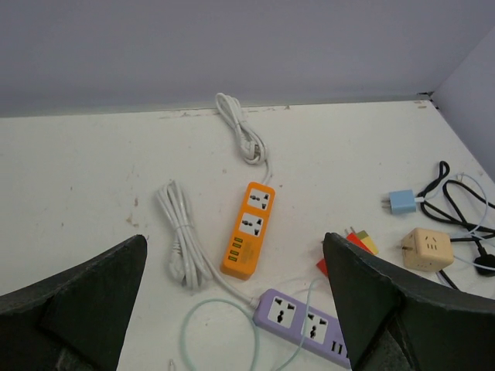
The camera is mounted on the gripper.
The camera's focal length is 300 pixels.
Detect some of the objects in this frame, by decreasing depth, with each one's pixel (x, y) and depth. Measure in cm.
1. blue charger: [402, 202]; 56.6 cm
2. beige cube charger: [423, 250]; 49.0 cm
3. yellow plug adapter: [240, 261]; 43.9 cm
4. purple power strip: [278, 313]; 41.2 cm
5. light blue cable: [186, 358]; 38.6 cm

